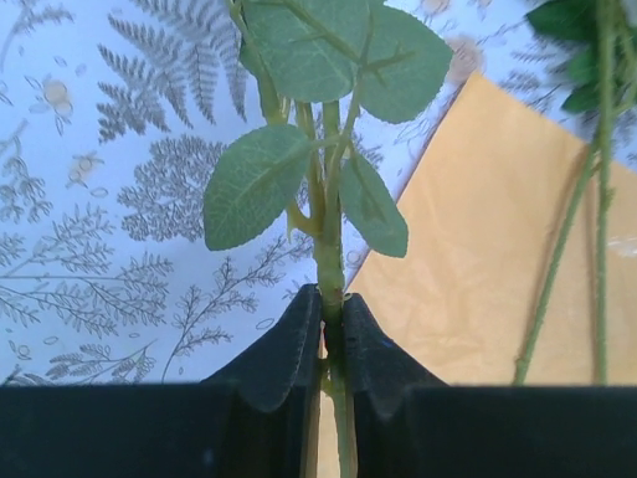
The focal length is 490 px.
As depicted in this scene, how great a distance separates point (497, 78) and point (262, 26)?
0.23 metres

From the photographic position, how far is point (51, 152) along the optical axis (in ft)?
0.92

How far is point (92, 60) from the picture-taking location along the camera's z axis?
0.28 metres

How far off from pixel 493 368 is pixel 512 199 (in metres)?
0.10

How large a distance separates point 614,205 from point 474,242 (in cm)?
8.8

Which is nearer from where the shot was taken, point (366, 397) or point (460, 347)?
point (366, 397)

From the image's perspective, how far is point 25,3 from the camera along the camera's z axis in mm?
278

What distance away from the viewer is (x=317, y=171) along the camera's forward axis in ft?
0.36

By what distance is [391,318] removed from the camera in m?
0.28

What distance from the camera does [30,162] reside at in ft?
0.92

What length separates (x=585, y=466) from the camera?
0.096 ft

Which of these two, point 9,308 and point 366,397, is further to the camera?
point 9,308

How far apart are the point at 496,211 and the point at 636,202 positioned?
8.7 cm

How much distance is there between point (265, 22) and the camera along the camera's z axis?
9.5 centimetres

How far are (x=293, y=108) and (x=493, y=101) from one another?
0.21 m

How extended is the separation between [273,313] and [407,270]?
3.22 inches

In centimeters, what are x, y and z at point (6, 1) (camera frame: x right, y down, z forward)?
(-17.4, -13.3, 27.8)

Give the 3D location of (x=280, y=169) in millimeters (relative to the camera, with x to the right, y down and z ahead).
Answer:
(-8, -14, 101)

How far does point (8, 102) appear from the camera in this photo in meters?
0.28

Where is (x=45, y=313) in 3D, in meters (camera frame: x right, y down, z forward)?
(-0.156, 0.043, 0.283)

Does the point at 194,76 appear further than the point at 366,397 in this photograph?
Yes
